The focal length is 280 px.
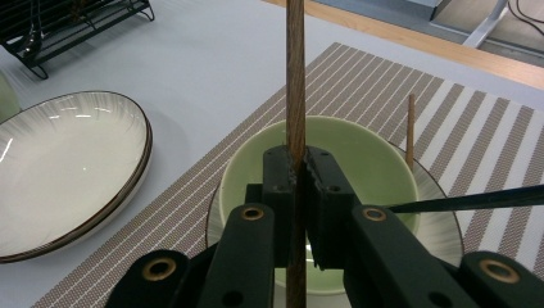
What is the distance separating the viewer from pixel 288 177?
3.18 inches

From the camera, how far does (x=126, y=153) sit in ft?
0.92

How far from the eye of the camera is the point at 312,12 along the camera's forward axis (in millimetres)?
484

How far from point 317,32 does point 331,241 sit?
399 millimetres

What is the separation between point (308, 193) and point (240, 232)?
29 millimetres

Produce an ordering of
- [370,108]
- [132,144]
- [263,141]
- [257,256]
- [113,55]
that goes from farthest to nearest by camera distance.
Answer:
[113,55] > [370,108] > [132,144] > [263,141] > [257,256]

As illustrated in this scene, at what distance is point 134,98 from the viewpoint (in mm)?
355

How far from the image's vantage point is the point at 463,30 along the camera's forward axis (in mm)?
1477

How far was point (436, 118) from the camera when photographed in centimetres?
29.5

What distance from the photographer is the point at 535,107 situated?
0.29m

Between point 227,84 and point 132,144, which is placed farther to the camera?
point 227,84

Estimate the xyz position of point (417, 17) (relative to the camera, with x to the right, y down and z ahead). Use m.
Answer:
(0.826, -0.765, 1.560)

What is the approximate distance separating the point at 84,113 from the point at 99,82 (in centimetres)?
9.3

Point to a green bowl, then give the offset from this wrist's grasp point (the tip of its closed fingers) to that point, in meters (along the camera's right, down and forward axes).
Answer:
(366, 159), offset (0.060, -0.002, 0.090)

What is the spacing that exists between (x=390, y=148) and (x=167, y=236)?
191 millimetres

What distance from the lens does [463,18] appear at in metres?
1.54

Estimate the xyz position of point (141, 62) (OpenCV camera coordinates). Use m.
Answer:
(-0.188, -0.132, 0.404)

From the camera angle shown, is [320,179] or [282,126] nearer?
[320,179]

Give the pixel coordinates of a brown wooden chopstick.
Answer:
(295,82)
